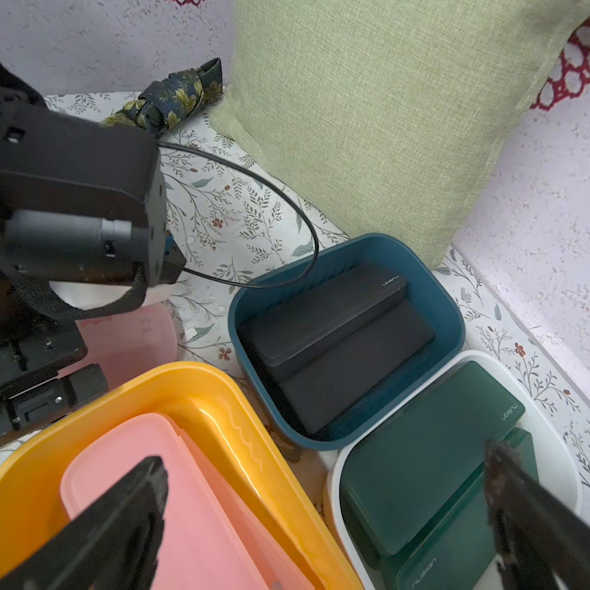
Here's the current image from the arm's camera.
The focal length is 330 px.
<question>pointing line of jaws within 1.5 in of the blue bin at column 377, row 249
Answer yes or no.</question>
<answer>No.</answer>
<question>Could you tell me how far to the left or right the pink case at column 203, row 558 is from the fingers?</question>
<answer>8.0 cm left.</answer>
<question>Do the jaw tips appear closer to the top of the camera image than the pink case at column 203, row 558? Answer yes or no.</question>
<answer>Yes.</answer>
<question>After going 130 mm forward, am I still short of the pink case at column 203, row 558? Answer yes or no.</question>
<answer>No.</answer>
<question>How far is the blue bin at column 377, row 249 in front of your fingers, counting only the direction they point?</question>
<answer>About 34.1 cm.</answer>
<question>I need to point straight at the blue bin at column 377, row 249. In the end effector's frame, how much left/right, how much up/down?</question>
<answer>6.3 cm right, 5.9 cm down.</answer>
